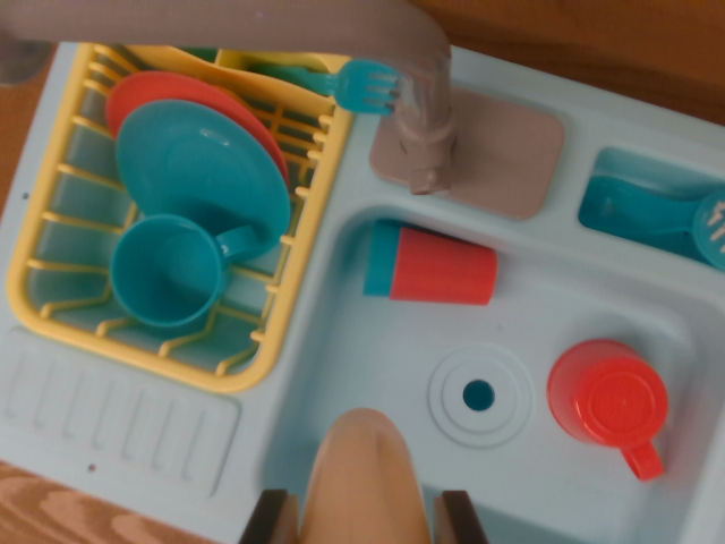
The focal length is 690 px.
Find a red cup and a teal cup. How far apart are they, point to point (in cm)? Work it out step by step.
Red cup: at (607, 397), depth ≈ 34.8 cm
Teal cup: at (170, 266), depth ≈ 40.2 cm
Difference across the image ≈ 24.3 cm
Depth difference = 40.2 − 34.8 = 5.4 cm
Total distance = √(difference across the image² + depth difference²) = √(24.3² + 5.4²) = 24.9 cm
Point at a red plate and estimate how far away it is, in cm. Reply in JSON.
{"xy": [144, 87], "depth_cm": 33.6}
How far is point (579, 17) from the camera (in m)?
0.435
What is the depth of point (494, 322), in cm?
39.5
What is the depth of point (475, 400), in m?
0.397
